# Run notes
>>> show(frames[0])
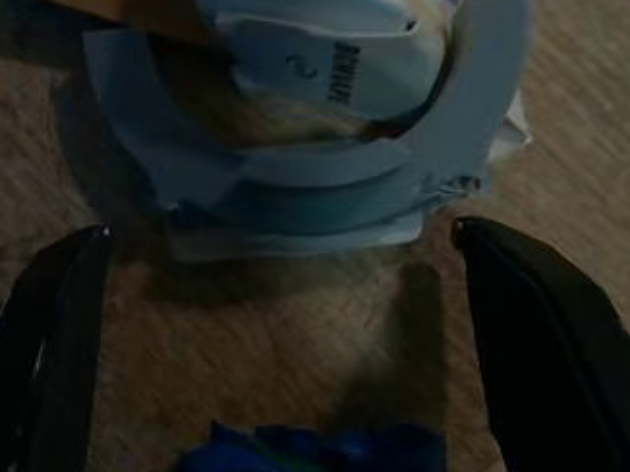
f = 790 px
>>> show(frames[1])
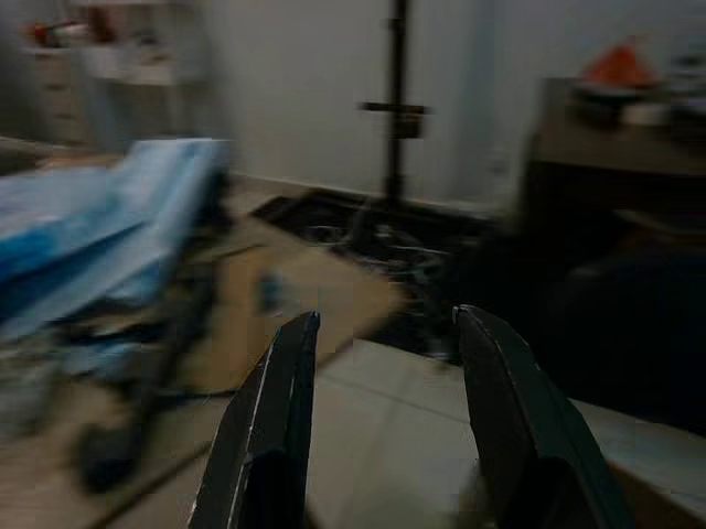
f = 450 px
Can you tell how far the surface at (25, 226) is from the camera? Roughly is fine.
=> 15 inches.
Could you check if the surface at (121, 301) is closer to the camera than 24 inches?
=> Yes.
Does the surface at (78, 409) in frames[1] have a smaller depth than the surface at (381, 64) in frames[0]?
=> No.
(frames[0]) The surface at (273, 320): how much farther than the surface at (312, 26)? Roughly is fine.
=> 1 inch.
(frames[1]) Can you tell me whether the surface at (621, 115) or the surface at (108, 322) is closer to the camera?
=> The surface at (108, 322).
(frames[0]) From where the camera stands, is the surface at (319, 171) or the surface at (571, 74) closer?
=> The surface at (319, 171).
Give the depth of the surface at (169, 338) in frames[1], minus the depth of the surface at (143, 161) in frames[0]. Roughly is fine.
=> 8 inches.
